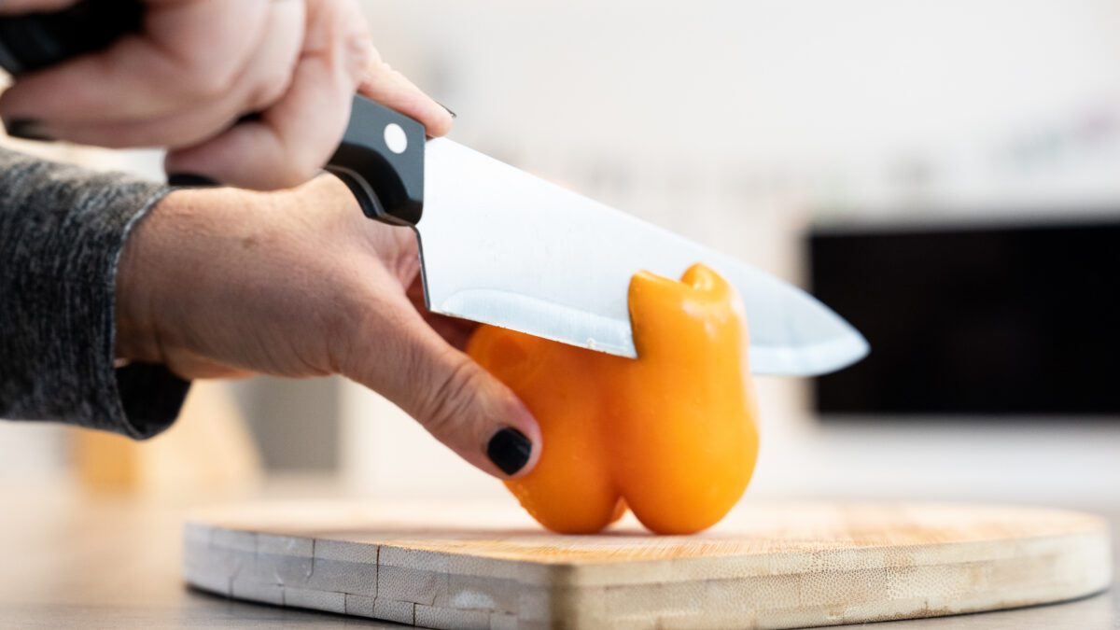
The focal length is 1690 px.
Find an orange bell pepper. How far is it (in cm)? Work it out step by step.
Position in the image: (637, 413)
Opposite edges: (511, 491), (745, 343)
Span in pixels = sqrt((745 - 511)**2 + (491 - 343)**2) = 277 px
Physical span ~ 8.4 cm
Distance from the camera = focal length * physical span / span in pixels = 1690 * 8.4 / 277 = 51.2 cm
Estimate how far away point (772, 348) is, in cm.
56.8
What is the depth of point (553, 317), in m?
0.503
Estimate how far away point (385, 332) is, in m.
0.506
